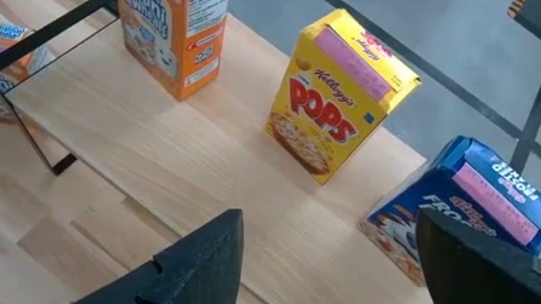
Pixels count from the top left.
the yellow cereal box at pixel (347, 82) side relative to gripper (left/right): Right.
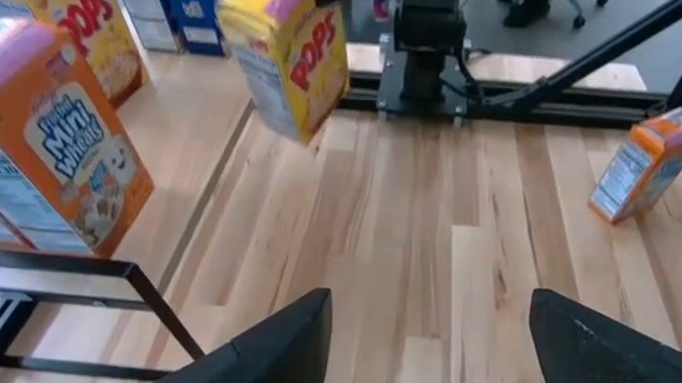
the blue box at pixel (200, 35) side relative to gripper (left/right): Left.
